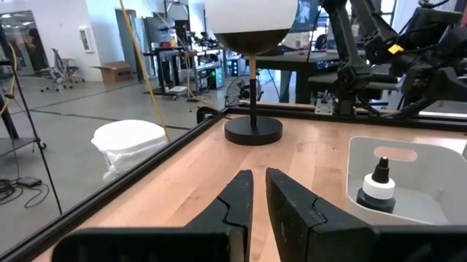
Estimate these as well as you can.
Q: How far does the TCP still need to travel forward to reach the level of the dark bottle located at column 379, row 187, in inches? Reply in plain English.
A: 4.5 inches forward.
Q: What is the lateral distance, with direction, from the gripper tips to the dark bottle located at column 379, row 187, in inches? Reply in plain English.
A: Probably 5.5 inches to the right.
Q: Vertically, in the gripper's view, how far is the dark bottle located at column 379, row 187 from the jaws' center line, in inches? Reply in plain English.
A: I'd say 3.2 inches down.
